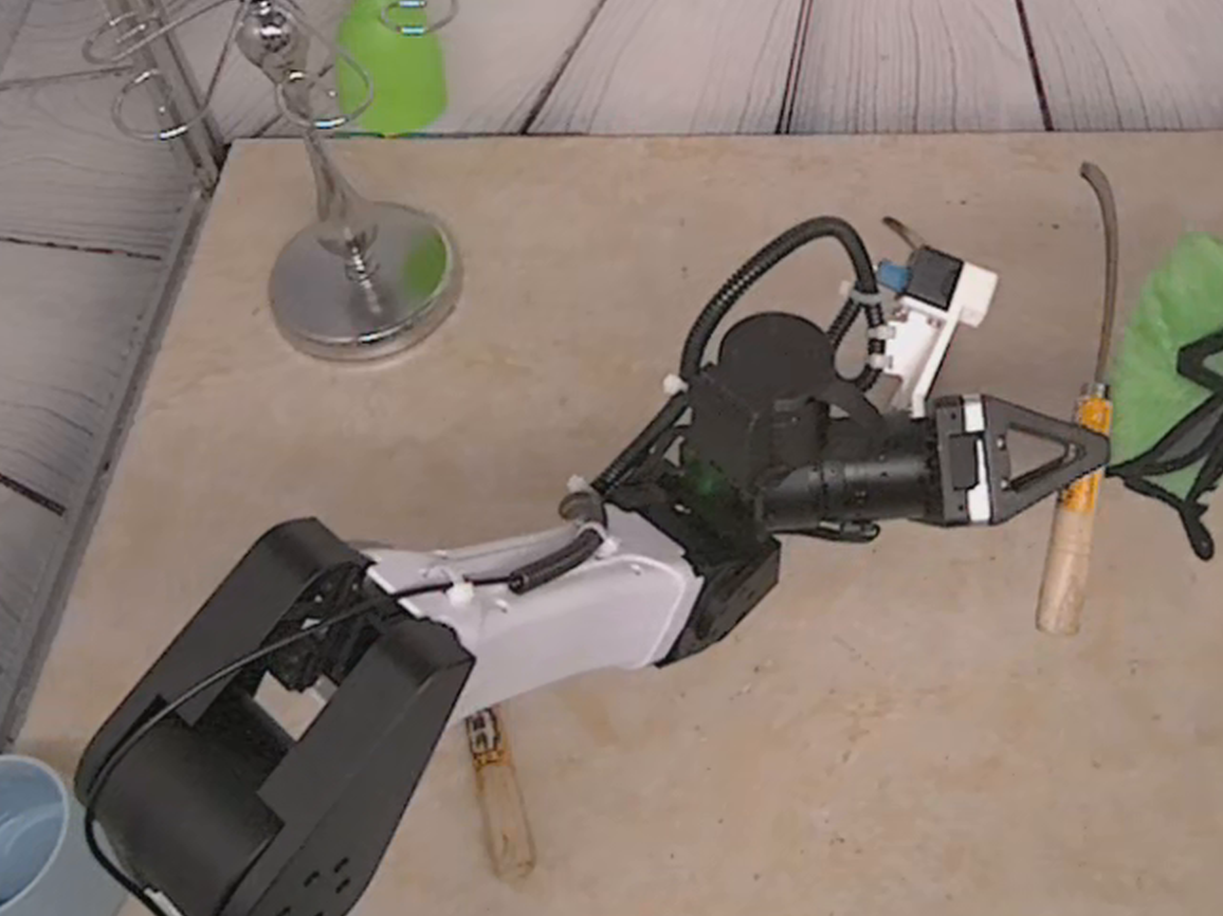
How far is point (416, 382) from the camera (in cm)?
108.2
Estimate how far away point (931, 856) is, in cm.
85.7
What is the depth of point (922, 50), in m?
1.206
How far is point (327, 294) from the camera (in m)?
1.118
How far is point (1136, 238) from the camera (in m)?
0.804
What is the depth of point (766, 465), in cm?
69.2
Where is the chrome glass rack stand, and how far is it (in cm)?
(374, 285), 113.5 cm
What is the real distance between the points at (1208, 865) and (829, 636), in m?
0.267
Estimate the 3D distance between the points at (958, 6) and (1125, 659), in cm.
52.9
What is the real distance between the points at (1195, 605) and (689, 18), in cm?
59.6
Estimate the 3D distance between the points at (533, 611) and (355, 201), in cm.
56.9
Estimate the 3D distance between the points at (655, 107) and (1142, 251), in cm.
56.1
